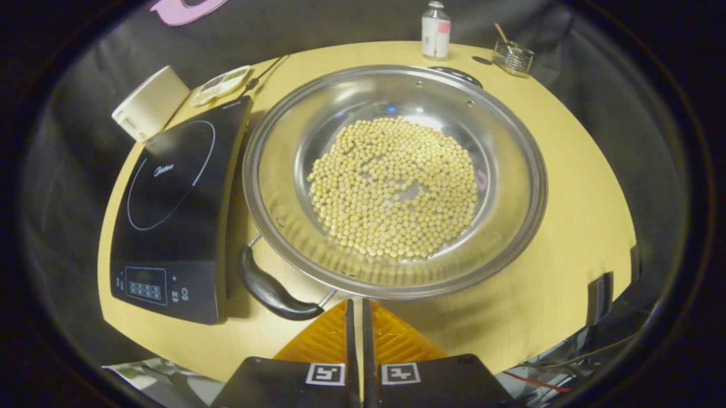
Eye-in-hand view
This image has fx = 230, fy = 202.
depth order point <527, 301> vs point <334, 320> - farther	point <527, 301>
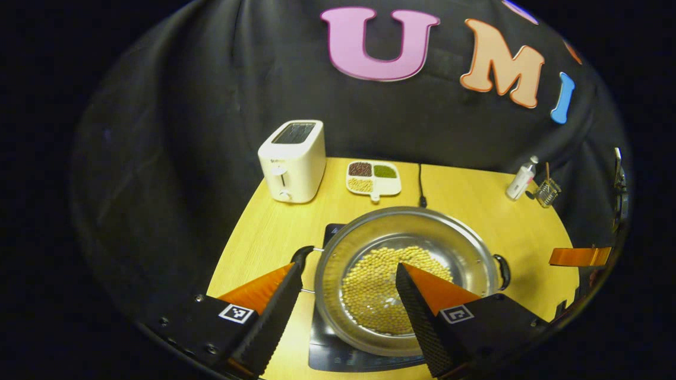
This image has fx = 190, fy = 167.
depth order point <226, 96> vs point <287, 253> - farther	point <226, 96>
